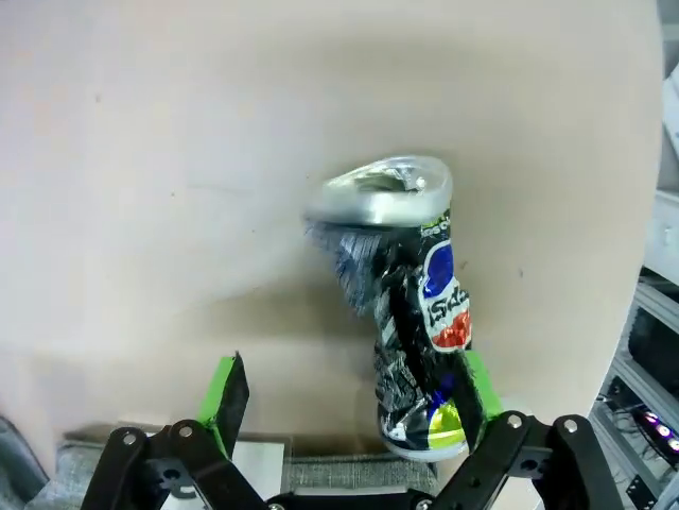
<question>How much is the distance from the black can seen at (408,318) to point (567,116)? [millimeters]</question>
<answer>approximately 133mm</answer>
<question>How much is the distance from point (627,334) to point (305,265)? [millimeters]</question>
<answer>approximately 1377mm</answer>
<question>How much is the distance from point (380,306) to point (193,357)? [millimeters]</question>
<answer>approximately 116mm</answer>
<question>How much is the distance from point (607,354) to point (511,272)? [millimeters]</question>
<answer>approximately 113mm</answer>
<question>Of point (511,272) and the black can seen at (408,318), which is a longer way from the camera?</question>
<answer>point (511,272)</answer>
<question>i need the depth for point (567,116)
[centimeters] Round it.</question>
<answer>approximately 16cm</answer>
